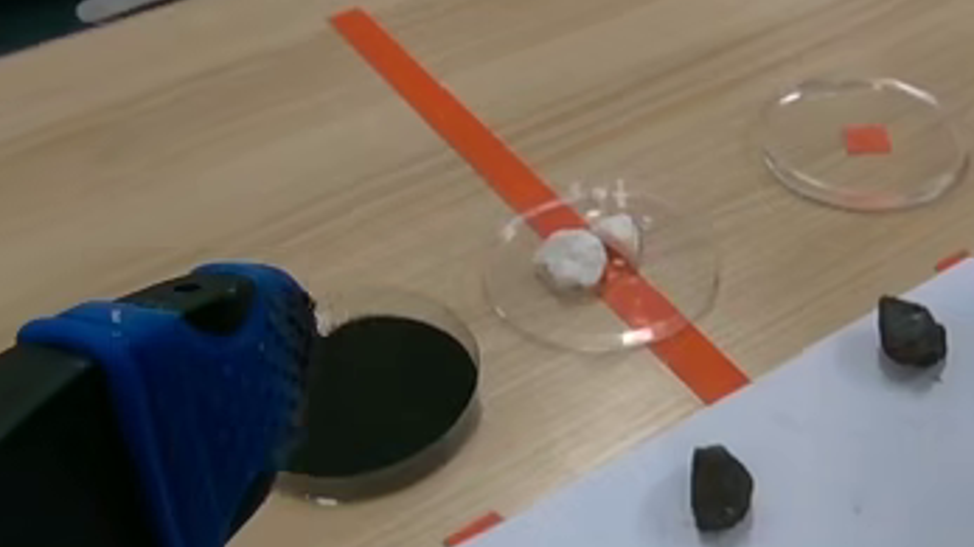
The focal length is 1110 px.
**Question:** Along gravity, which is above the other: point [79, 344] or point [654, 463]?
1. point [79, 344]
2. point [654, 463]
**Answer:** 1

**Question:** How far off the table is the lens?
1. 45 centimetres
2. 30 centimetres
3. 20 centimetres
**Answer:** 2

